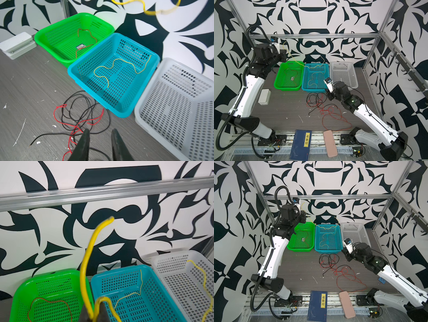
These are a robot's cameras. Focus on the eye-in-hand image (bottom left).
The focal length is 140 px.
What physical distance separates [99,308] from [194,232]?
786 millimetres

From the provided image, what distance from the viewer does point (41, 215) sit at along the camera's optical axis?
385 mm

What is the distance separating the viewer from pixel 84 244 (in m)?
0.52

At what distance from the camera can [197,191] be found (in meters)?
0.56

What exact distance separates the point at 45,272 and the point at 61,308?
0.478 ft

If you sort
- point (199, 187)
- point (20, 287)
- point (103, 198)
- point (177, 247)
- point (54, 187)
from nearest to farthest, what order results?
point (54, 187), point (103, 198), point (20, 287), point (199, 187), point (177, 247)

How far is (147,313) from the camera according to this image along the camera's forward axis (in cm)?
56.4

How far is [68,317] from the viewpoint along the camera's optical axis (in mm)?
504

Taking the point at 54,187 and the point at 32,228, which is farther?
the point at 32,228

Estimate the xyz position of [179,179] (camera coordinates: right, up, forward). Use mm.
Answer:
(238, 194, 470)

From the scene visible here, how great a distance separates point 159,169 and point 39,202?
370 millimetres

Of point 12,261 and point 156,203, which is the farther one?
point 156,203

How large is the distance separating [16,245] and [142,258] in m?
0.56

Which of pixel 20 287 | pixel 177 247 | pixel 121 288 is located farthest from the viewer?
pixel 177 247

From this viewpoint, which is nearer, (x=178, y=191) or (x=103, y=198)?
(x=103, y=198)

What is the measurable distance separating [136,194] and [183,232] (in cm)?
38.8

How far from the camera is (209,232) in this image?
780 mm

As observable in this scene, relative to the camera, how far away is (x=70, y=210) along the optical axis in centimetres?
41.2

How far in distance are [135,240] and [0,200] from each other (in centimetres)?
50.4

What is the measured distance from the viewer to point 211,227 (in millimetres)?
752

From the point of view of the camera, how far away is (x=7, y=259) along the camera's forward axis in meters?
0.43

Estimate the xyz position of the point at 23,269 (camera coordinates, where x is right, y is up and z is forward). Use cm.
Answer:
(-32.1, -10.1, 48.6)

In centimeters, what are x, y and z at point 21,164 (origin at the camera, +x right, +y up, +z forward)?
(-20.0, 17.0, 28.7)
